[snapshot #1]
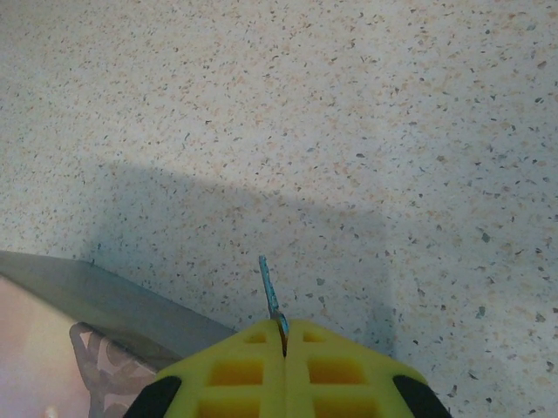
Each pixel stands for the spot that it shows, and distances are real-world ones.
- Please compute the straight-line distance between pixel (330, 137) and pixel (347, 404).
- approximately 15.4 cm
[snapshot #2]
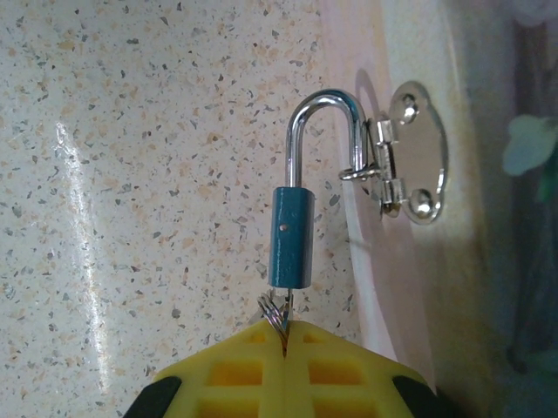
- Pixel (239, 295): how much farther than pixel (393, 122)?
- approximately 6.7 cm
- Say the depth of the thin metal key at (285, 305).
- approximately 8.6 cm
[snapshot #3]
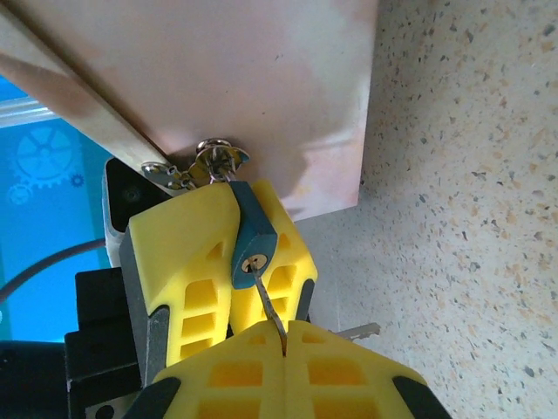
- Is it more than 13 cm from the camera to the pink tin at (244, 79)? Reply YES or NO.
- NO
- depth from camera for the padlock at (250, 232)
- approximately 9.3 cm
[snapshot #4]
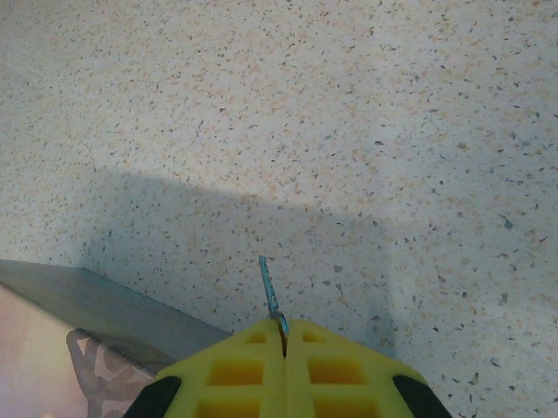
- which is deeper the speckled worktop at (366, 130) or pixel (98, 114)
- pixel (98, 114)
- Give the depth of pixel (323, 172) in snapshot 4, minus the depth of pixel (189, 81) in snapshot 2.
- 6.1 cm
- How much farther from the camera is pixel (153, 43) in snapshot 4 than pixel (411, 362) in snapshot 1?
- 13.4 cm
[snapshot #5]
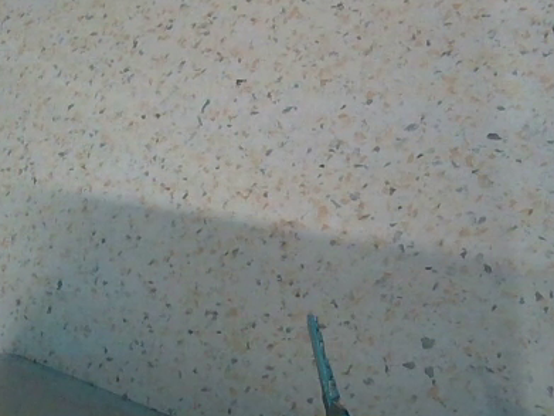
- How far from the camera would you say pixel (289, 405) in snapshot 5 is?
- approximately 18.4 cm
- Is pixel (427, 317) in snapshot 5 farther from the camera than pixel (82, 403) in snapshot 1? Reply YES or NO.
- YES
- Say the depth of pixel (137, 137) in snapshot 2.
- approximately 12.8 cm
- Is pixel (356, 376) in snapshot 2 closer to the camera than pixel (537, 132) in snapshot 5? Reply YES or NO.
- YES
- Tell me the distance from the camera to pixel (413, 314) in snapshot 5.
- approximately 17.1 cm
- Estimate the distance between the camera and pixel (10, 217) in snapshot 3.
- approximately 71.8 cm
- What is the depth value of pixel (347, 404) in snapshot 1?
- approximately 5.9 cm
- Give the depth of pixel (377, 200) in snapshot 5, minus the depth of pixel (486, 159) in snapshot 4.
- 3.3 cm
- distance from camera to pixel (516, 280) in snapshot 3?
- approximately 10.7 cm
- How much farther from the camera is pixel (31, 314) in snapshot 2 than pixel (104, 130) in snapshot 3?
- 3.8 cm
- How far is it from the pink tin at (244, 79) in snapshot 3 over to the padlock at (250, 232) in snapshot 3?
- approximately 4.0 cm
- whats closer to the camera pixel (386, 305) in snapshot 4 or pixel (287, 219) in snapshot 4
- pixel (386, 305) in snapshot 4
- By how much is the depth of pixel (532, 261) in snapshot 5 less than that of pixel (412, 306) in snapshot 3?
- 3.0 cm
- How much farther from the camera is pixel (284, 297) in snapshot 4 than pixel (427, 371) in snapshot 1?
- 3.5 cm
